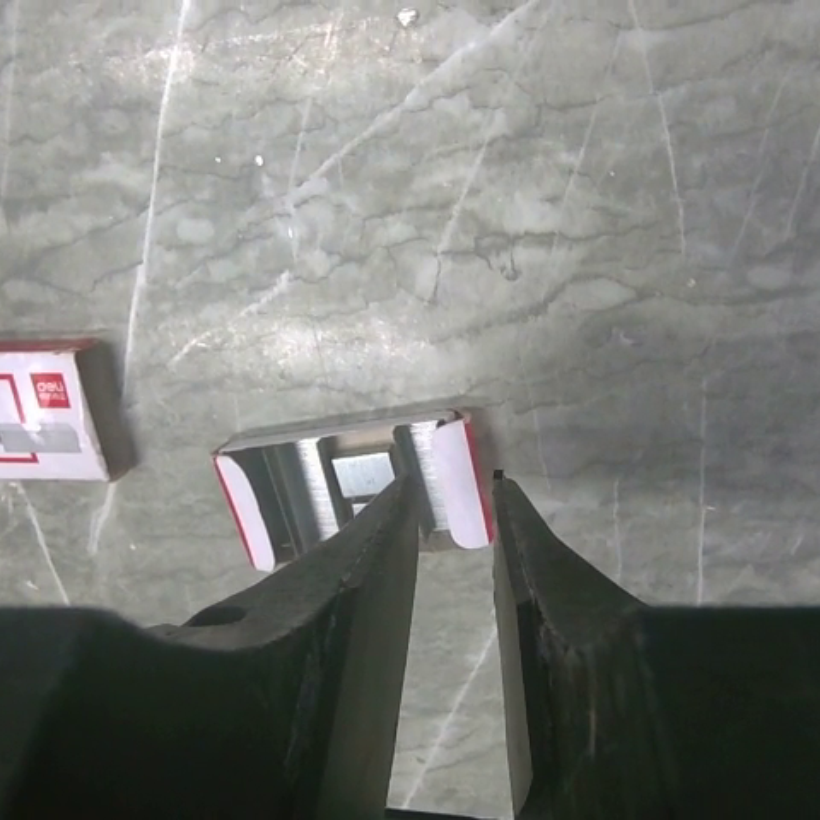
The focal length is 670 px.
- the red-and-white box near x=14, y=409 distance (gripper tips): 13.0 cm.
